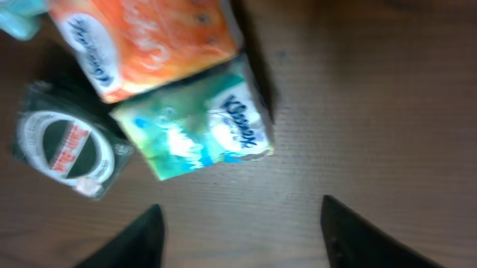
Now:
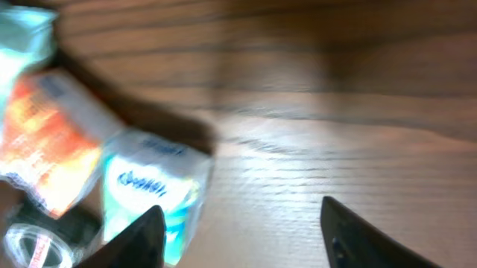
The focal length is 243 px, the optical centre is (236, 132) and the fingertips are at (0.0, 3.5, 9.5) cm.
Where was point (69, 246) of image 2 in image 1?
[110, 141]
